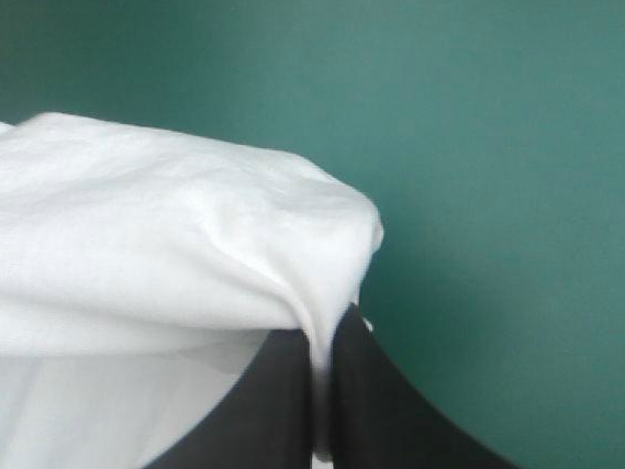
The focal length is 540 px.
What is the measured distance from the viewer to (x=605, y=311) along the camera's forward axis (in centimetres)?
18.9

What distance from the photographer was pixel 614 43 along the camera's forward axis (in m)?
0.19

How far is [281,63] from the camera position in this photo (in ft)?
0.67

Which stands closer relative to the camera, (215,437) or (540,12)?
(215,437)

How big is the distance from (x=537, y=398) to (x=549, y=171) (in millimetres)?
78

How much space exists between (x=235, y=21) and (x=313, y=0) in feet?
0.10

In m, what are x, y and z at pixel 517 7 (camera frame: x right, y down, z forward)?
(0.075, -0.083, 0.196)

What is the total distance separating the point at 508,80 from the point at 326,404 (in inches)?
5.65

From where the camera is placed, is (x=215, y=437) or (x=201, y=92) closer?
(x=215, y=437)

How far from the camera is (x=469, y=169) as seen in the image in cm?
19.6

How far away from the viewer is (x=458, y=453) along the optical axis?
0.221 ft

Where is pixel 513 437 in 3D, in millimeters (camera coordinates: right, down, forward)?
(68, 69, 191)

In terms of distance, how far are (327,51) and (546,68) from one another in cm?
8.0

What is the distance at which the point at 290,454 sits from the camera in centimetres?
6.9

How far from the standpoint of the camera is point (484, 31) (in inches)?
7.76

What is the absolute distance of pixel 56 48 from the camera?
0.21 metres

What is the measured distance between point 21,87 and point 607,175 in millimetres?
224

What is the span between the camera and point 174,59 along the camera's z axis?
8.23 inches

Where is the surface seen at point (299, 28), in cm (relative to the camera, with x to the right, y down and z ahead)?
(-0.5, -7.9, 20.4)

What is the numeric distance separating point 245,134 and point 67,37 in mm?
83

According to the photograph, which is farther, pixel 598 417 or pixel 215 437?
pixel 598 417
